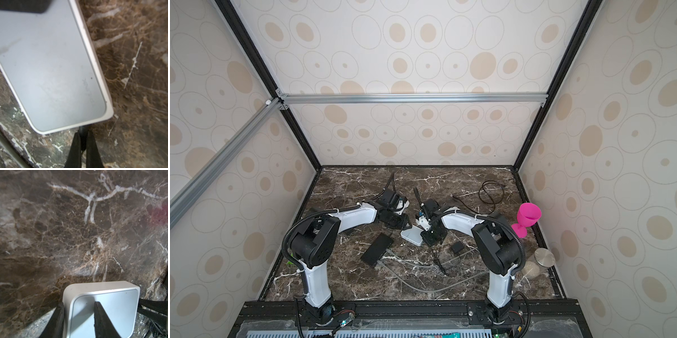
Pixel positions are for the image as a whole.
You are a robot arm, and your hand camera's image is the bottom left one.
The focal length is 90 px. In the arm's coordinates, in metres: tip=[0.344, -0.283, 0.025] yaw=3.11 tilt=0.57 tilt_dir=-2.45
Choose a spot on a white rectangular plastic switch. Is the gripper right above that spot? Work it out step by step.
White rectangular plastic switch: pixel (106, 300)
Spot straight below the gripper: (77, 308)
Gap right in the picture ≈ 0.030 m
Gap up in the picture ≈ 0.003 m
Picture right, in the arm's axes = (cos(yaw), sin(yaw)) = (cos(3.11), sin(3.11)) = (-1.000, 0.032)
Picture up, in the arm's axes = (-sin(yaw), cos(yaw)) = (-0.032, -1.000)
Move = gap right × picture right + gap up × picture up = 0.030 × (-1.000, 0.032) + 0.003 × (-0.032, -1.000) = (-0.030, -0.002) m
New position = tip + move = (0.344, -0.283) + (-0.030, -0.002) = (0.314, -0.285) m
Length of the move = √((-0.030)² + (-0.002)²) = 0.030 m
Lined up (within 0.02 m)? 0.030 ≥ 0.02, so no
